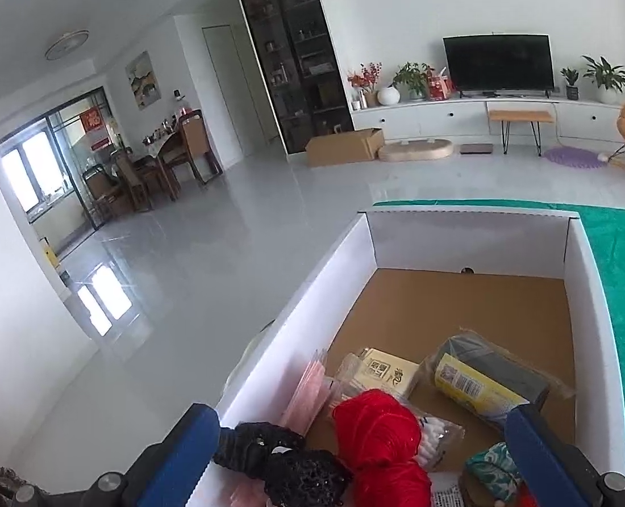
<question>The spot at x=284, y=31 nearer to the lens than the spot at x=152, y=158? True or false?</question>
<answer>true</answer>
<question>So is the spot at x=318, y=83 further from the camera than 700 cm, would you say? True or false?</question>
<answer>false</answer>
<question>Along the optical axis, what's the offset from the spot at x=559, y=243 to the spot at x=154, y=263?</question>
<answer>215 cm</answer>
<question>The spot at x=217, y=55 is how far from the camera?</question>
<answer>381 cm</answer>
